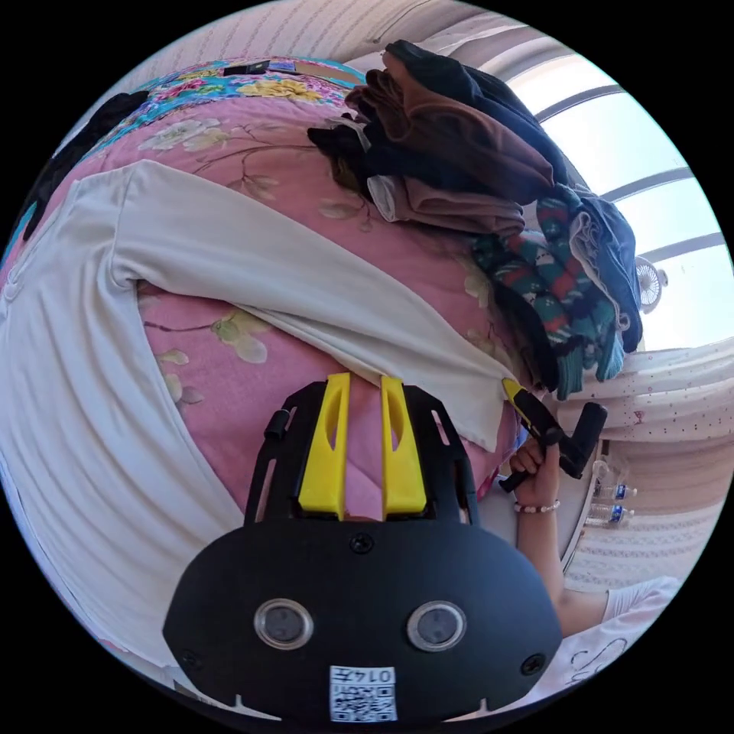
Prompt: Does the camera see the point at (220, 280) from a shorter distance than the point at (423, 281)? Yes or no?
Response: yes

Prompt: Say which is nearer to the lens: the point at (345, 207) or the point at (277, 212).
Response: the point at (277, 212)

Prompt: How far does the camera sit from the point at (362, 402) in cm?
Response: 18 cm

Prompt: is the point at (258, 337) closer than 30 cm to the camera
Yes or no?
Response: yes

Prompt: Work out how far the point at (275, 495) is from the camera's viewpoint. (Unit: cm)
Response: 6 cm

